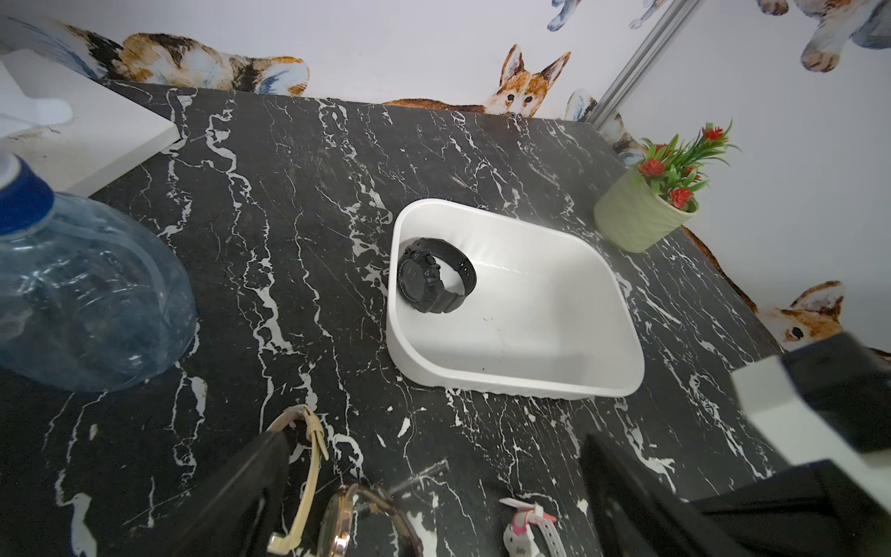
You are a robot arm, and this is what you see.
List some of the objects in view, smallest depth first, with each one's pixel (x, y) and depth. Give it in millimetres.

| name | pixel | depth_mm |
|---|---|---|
| black wristwatch | [419, 282] | 276 |
| white board | [109, 134] | 278 |
| white plastic tray | [546, 315] | 357 |
| potted plant | [655, 197] | 403 |

